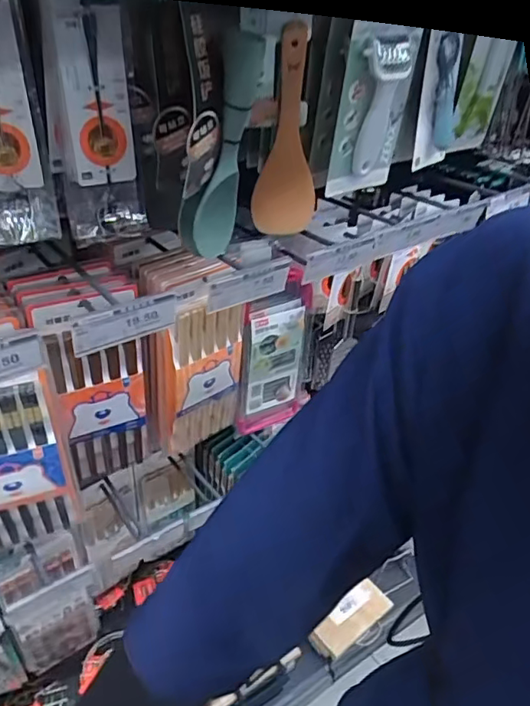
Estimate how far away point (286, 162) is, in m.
0.62
